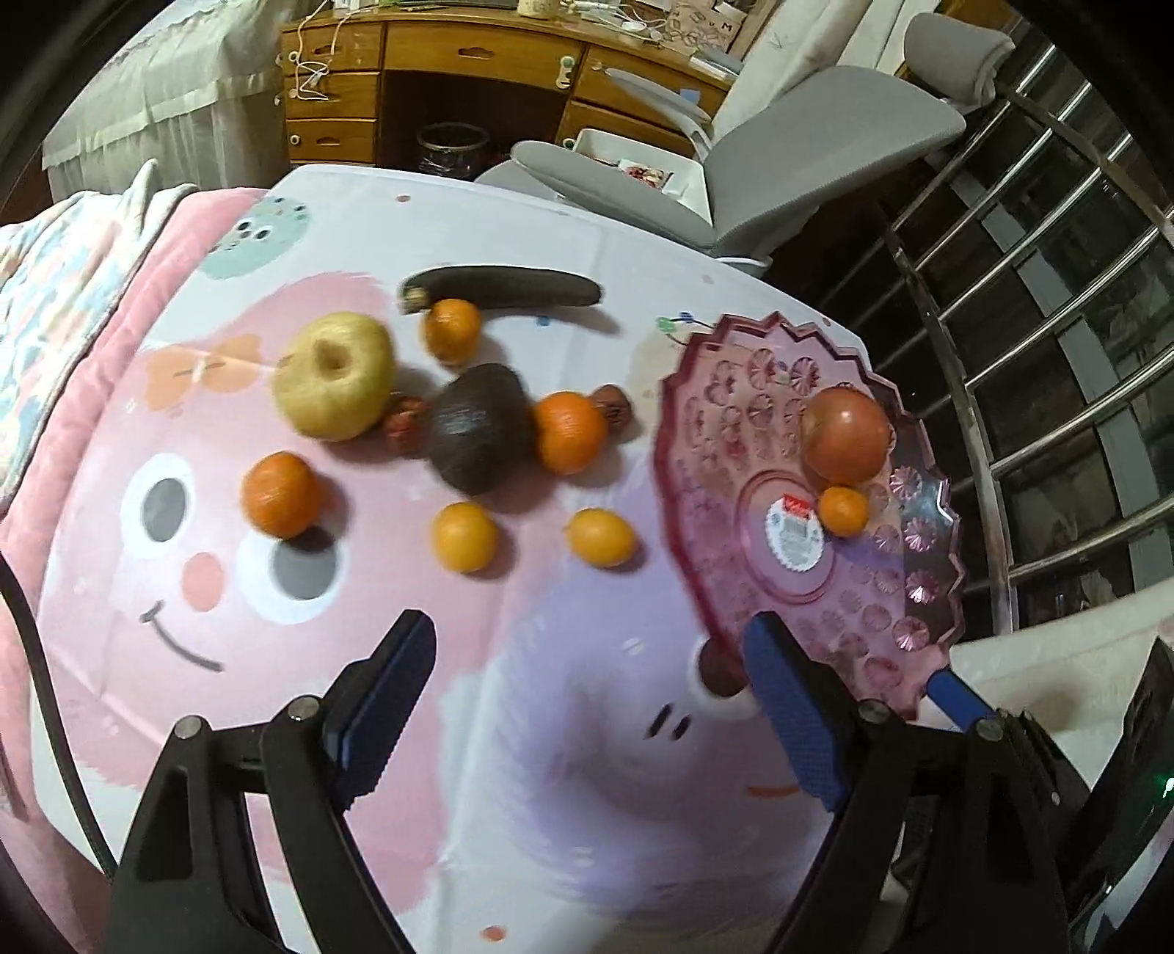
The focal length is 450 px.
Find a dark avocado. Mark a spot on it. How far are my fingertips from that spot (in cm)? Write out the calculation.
Where the fingertips would meet: at (583, 616), depth ≈ 13.1 cm
Dark avocado: at (478, 428), depth ≈ 20.9 cm
Ahead = object depth - fingertip depth = 20.9 - 13.1 = 7.8 cm
Right of the fingertips ≈ -5.0 cm
Down from the fingertips ≈ -6.8 cm
Total distance = √(ahead² + right² + down²) = √(7.8² + (-5.0)² + (-6.8)²) = 11.5 cm
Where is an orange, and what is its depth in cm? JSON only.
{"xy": [283, 494], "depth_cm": 18.6}
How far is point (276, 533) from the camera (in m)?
0.188
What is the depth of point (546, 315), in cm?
30.9
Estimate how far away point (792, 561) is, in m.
0.287
